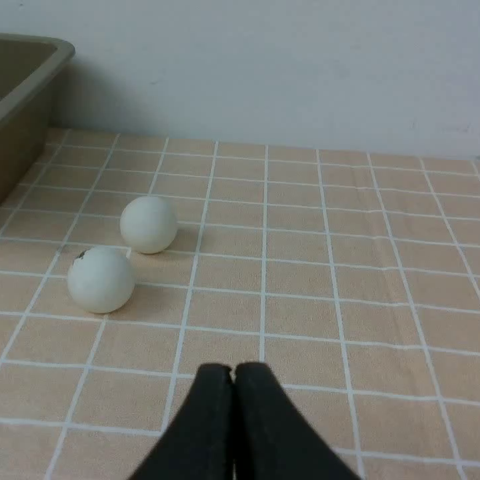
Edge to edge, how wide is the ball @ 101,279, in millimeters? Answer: around 39 millimeters
